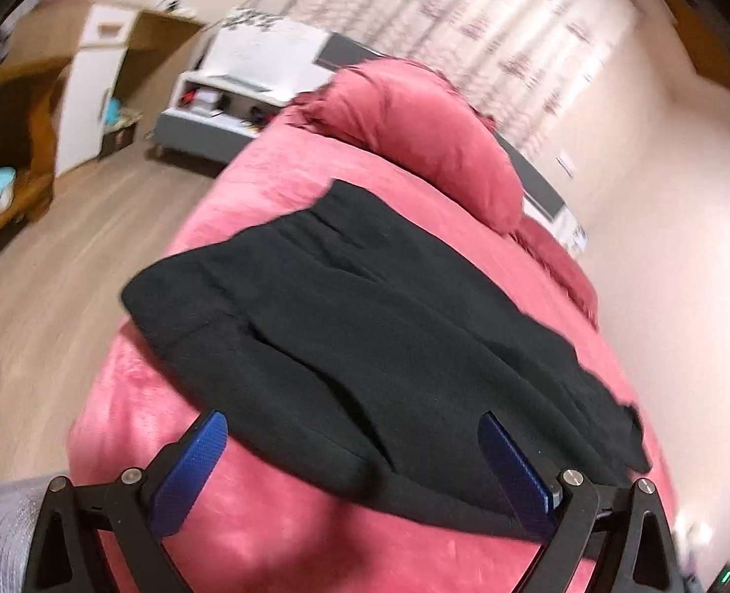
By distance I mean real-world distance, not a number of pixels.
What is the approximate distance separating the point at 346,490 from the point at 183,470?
10.5cm

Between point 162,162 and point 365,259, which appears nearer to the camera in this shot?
point 365,259

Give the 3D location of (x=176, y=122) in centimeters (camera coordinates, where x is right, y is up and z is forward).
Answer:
(-81.9, 79.6, 100.3)

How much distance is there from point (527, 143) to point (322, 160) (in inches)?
68.29

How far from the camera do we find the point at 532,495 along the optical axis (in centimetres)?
6.3

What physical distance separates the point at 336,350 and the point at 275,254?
0.324 ft

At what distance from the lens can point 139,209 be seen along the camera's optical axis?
0.861 meters

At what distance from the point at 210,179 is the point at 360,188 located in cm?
117.6

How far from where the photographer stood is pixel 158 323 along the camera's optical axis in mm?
140

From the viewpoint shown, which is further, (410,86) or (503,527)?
(410,86)

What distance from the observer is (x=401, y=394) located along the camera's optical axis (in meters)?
0.183

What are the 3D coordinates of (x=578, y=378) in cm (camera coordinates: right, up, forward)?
(36.9, -13.1, 41.8)

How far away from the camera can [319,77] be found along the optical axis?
1254 mm

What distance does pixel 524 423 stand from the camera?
0.211m

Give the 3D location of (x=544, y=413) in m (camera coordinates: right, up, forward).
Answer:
(0.153, -0.095, 0.212)

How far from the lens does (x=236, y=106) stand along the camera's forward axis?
126.3 centimetres

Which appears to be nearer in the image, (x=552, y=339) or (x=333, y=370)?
(x=333, y=370)

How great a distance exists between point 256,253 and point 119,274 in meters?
0.737

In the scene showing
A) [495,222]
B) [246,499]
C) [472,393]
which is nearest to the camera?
[246,499]

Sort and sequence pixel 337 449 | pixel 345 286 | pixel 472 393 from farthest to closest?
pixel 345 286 → pixel 472 393 → pixel 337 449

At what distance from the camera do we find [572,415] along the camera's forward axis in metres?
0.246

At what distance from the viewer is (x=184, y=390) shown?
151 mm

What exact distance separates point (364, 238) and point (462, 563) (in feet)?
1.000
